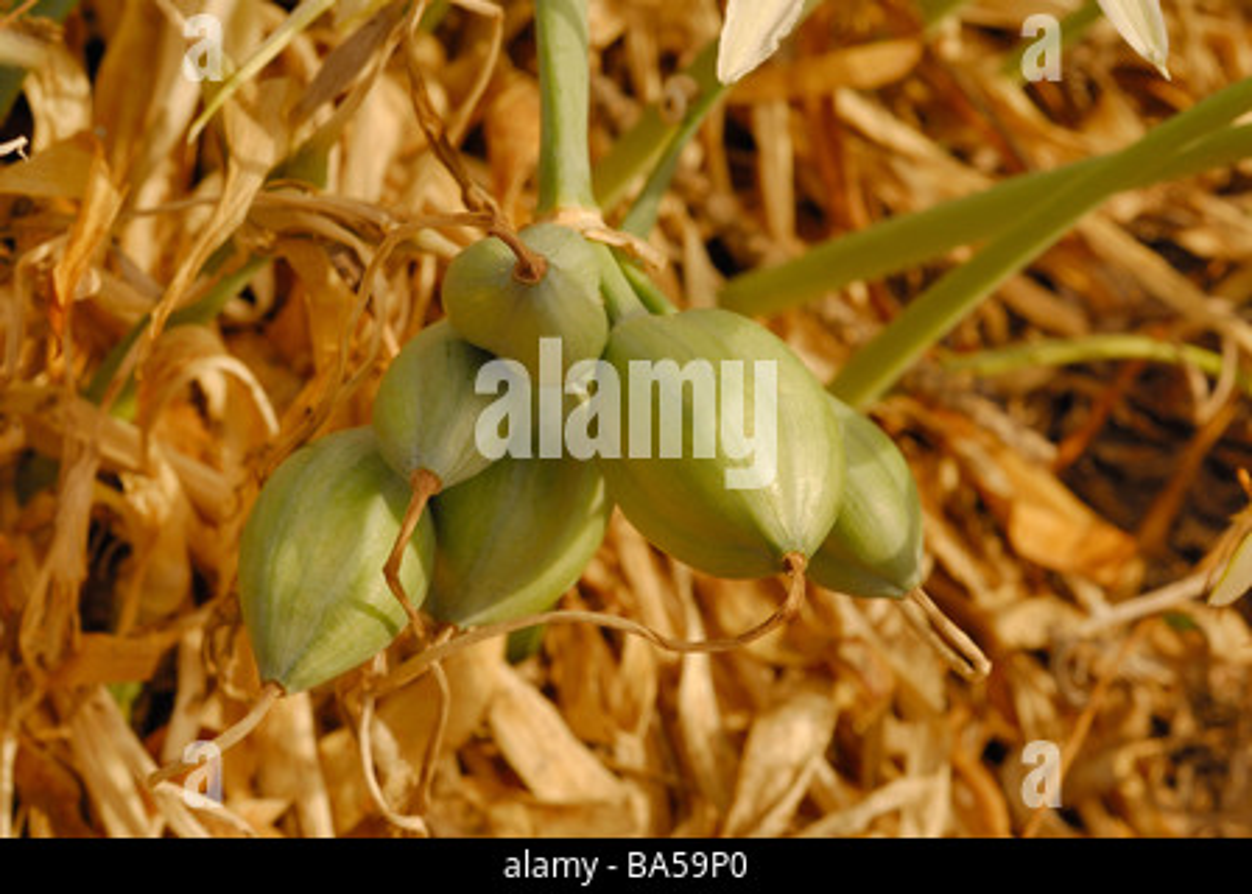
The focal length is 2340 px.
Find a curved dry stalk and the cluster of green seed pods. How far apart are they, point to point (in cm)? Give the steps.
Curved dry stalk: at (610, 621), depth ~ 31.8 cm
Cluster of green seed pods: at (549, 515), depth ~ 32.4 cm
Gap in the image plane ~ 1.7 cm
Depth gap = 32.4 - 31.8 = 0.6 cm
Straight-line distance = sqrt(gap in the image plane**2 + depth gap**2) = sqrt(1.7**2 + 0.6**2) = 1.8 cm
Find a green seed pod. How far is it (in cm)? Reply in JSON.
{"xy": [716, 451], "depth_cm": 30.6}
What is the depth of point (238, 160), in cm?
35.8
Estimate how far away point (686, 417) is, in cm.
30.7
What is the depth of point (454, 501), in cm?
32.5
